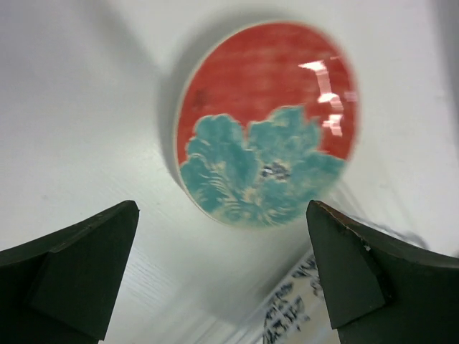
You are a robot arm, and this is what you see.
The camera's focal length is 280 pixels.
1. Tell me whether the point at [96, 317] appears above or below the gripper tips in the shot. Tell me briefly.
The point at [96, 317] appears below the gripper tips in the shot.
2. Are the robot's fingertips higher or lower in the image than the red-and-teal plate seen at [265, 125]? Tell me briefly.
In the image, the robot's fingertips appear lower than the red-and-teal plate seen at [265, 125].
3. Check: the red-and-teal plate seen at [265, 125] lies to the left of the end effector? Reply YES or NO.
NO
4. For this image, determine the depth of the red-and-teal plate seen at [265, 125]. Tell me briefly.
About 28.9 cm.
